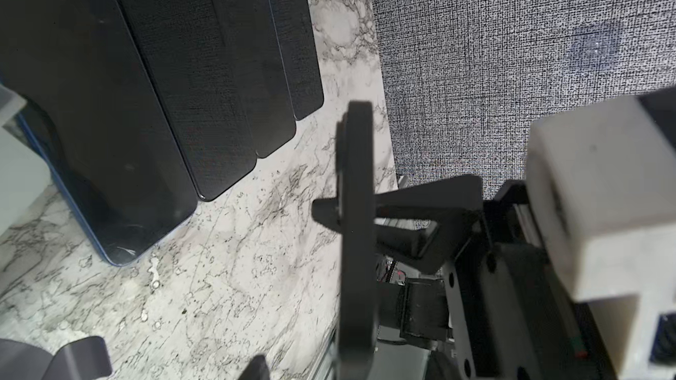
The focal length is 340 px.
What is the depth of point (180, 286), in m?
0.251
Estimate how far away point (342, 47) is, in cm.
47.9
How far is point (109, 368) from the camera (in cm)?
16.0
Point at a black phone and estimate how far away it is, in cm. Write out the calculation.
Pixel: (51, 39)
Opposite edges: (27, 136), (143, 66)
Size in the image = sqrt((143 - 27)^2 + (136 - 66)^2) = 135 px
True size ≈ 7.1 cm
Distance from the camera = focal length * true size / size in the image = 340 * 7.1 / 135 = 17.9 cm
